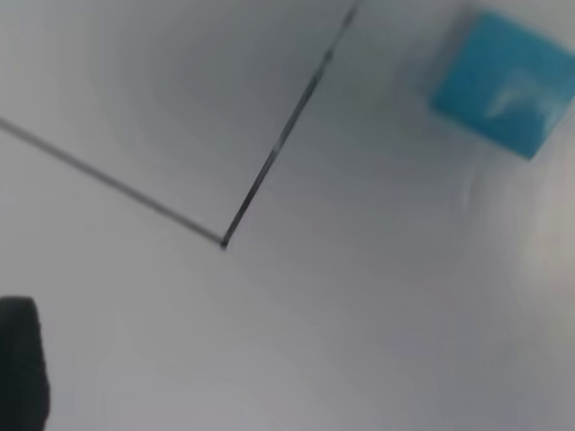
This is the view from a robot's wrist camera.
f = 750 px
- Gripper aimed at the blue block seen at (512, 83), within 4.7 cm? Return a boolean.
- False
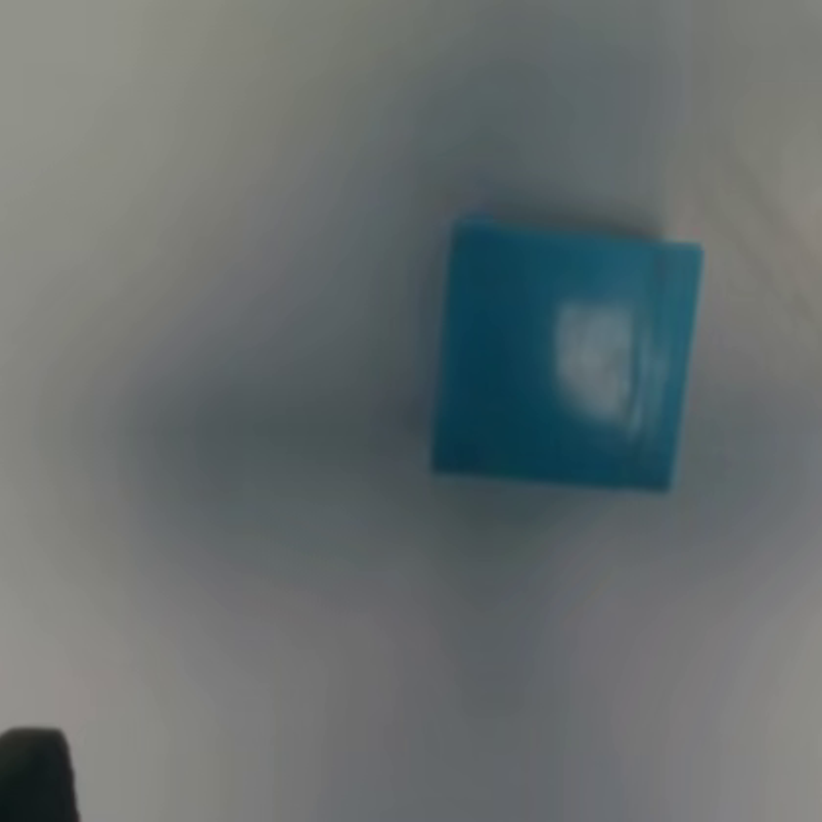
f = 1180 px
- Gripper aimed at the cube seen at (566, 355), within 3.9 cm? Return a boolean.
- True
